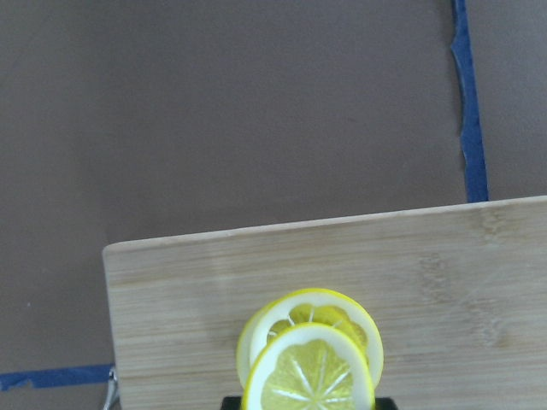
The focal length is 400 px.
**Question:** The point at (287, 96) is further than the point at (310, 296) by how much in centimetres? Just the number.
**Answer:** 4.0

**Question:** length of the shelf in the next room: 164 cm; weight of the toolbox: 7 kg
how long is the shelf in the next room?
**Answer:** 164 cm

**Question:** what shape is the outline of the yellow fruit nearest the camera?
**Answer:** it's round.

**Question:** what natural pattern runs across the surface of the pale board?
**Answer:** grain

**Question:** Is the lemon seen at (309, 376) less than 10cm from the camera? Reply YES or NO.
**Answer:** NO

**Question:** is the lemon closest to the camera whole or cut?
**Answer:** it's cut, with the inside showing.

